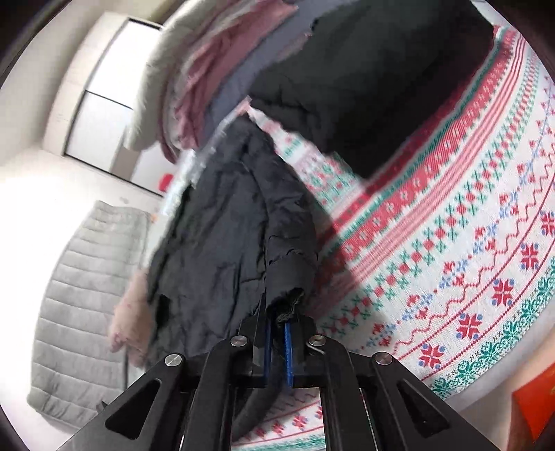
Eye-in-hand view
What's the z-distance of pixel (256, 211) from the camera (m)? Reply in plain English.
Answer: The camera is separated from pixel (256, 211) by 0.241 m.
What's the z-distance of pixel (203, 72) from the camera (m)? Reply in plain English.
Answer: The camera is separated from pixel (203, 72) by 0.503 m.
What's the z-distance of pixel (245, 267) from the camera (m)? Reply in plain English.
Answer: The camera is separated from pixel (245, 267) by 0.220 m.
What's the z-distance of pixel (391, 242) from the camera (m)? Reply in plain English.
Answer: The camera is separated from pixel (391, 242) by 0.138 m.
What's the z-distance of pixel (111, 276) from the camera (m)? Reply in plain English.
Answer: The camera is separated from pixel (111, 276) by 1.046 m.
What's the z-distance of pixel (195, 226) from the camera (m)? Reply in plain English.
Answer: The camera is separated from pixel (195, 226) by 0.401 m.
